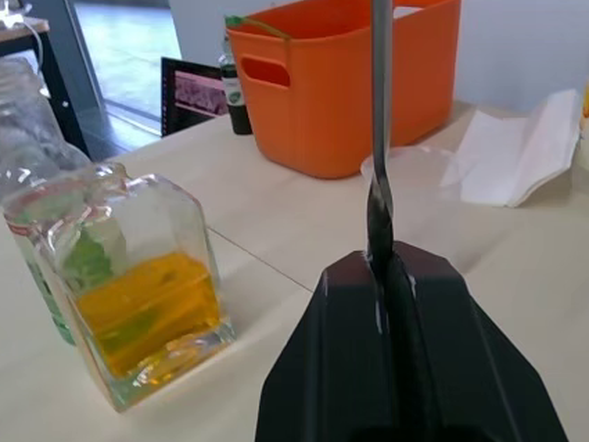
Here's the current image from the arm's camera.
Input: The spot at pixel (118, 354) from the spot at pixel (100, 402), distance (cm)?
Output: ~4.7 cm.
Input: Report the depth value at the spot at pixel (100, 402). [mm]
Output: ~348 mm.
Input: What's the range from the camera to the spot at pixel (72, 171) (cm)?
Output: ~35.1 cm.
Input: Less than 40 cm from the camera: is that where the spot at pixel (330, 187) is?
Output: No.
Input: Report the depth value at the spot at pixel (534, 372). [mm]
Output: ~65 mm.
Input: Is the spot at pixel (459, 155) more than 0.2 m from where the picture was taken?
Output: Yes.
